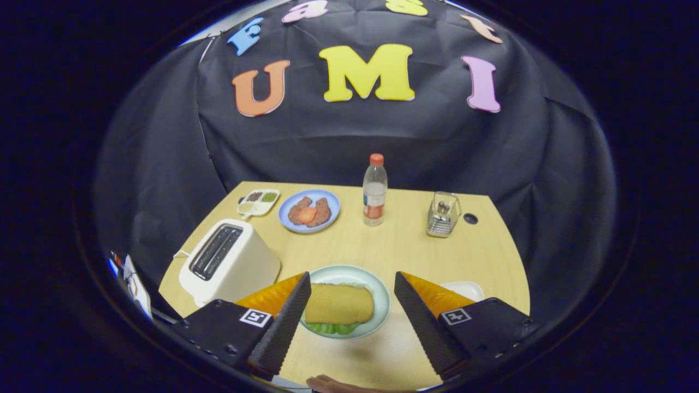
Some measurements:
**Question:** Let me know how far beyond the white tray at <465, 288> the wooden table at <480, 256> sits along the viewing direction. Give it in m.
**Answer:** 0.073

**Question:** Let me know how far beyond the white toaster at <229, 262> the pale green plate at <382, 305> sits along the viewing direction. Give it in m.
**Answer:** 0.075

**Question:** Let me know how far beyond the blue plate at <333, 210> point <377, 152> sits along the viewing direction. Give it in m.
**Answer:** 0.155

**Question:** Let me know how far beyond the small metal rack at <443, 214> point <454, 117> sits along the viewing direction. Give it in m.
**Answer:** 0.124

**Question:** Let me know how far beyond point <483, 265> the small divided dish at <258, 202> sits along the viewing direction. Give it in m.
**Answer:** 0.246

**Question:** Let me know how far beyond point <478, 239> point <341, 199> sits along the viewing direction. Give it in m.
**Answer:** 0.203

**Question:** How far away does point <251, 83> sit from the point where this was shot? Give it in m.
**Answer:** 0.517

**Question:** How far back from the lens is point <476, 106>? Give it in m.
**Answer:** 0.487

